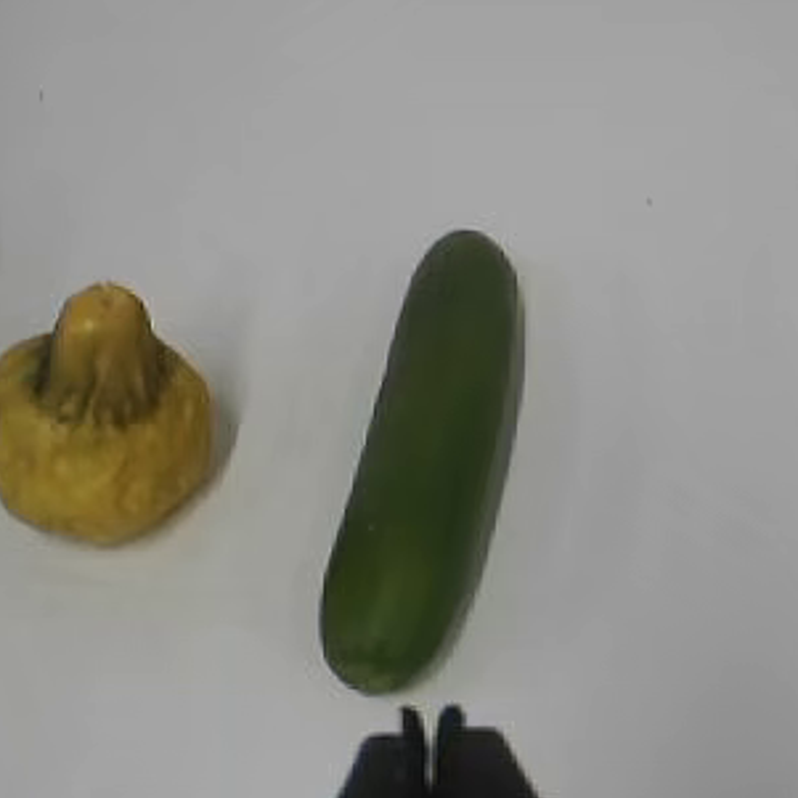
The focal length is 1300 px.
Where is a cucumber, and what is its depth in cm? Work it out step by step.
Position in the image: (412, 542)
Edges: (364, 446), (500, 485)
Span in pixels = √((500 - 364)² + (485 - 446)²) = 141 px
Real span ≈ 4.4 cm
Depth = focal length × real span / span in pixels = 1300 × 4.4 / 141 = 40.6 cm
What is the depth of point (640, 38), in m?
0.549
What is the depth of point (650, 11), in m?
0.557
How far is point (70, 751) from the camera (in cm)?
38.8
